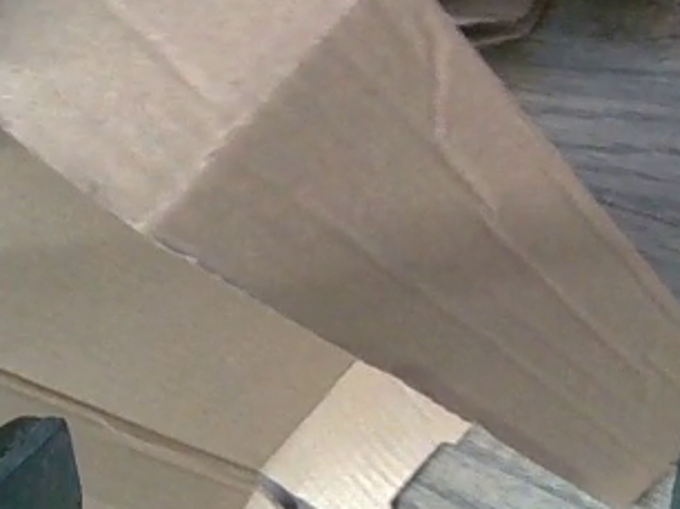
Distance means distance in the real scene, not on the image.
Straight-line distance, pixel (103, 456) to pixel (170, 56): 174 mm.
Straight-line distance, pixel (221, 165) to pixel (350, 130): 19 mm.
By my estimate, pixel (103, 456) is 259 mm from the camera.
